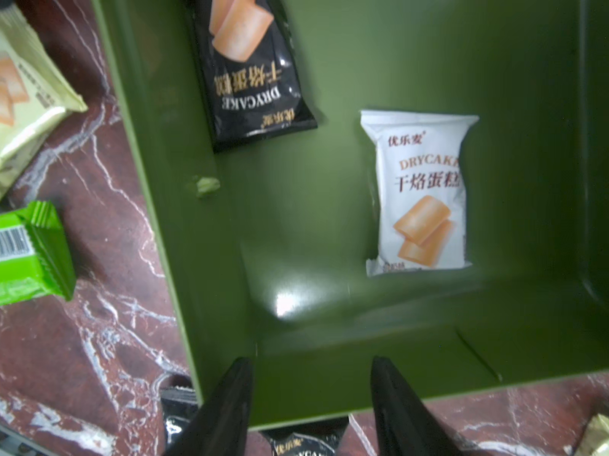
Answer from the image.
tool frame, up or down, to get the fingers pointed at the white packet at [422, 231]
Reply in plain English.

The gripper should go up.

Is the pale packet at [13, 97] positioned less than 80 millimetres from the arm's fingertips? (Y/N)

N

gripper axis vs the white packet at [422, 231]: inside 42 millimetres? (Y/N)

N

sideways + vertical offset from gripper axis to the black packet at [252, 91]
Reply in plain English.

Move 29 millimetres to the left and 86 millimetres up.

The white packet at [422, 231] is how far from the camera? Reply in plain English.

Roughly 125 millimetres from the viewpoint.

